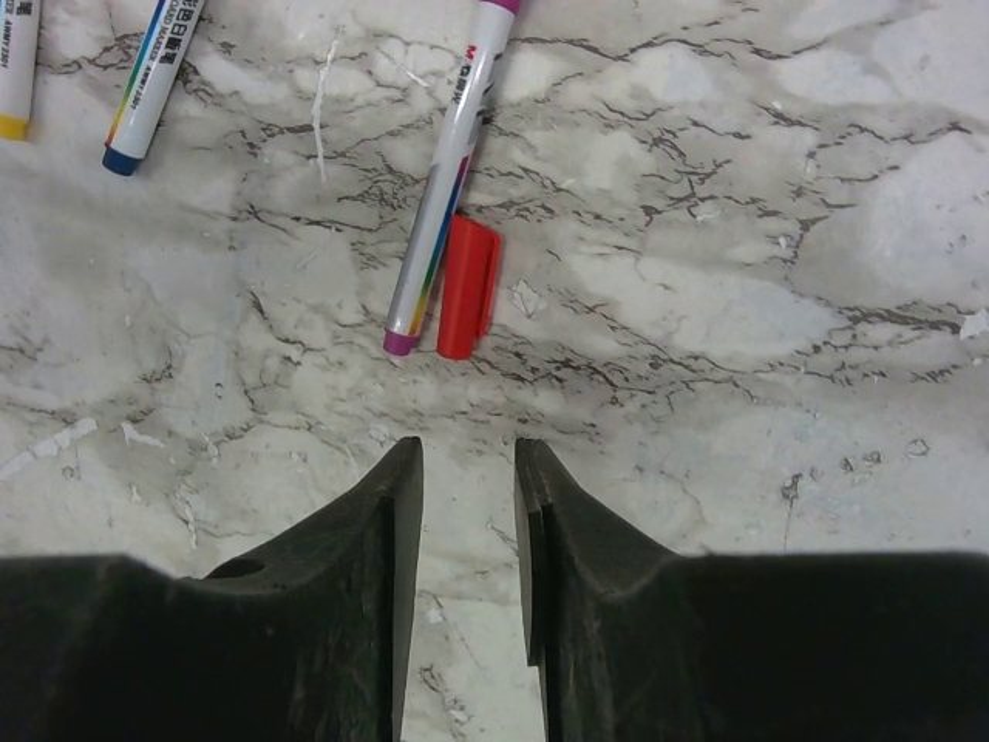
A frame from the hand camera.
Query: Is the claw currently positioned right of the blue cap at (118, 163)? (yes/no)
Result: Yes
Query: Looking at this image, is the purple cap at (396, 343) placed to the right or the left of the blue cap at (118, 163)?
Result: right
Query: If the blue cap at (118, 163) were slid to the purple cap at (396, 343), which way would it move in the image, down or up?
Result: down
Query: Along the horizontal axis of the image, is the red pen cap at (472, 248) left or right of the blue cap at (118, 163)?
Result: right
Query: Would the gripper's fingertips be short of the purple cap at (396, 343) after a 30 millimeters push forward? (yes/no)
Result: Yes
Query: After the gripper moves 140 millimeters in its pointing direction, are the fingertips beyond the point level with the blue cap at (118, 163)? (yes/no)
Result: Yes
